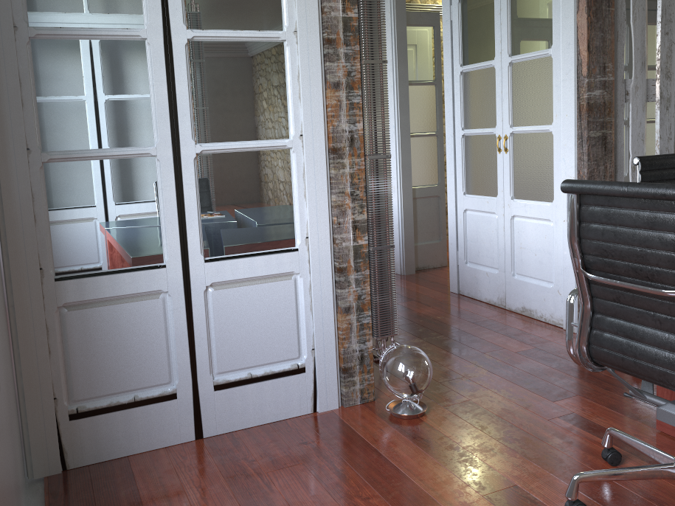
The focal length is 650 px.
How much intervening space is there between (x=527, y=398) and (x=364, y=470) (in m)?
0.93

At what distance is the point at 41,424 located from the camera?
2386mm

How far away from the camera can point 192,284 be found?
2.56 metres

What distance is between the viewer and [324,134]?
2.71m

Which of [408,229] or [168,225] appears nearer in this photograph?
[168,225]

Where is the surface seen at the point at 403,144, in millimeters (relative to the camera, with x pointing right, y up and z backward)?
(545, 889, -5344)

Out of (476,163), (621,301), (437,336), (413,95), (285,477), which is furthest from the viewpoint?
(413,95)

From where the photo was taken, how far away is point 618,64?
324cm

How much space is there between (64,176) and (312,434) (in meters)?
1.38

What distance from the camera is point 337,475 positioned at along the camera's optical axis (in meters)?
2.34

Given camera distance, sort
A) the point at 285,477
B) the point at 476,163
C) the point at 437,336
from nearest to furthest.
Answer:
the point at 285,477
the point at 437,336
the point at 476,163

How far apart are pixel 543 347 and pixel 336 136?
172 centimetres

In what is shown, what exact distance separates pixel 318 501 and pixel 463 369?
4.36 feet

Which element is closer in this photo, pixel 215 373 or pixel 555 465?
pixel 555 465

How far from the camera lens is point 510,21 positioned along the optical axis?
3.96m

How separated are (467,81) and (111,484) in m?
3.33

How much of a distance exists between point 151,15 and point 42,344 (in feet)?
4.14

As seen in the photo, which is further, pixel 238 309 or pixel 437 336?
pixel 437 336

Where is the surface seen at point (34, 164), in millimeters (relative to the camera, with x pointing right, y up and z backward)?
(-1067, 310, -2260)

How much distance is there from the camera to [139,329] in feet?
8.23

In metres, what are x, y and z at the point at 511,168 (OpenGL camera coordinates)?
(1.10, 0.53, -4.12)

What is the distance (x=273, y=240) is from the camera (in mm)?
2695

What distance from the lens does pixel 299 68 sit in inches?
103
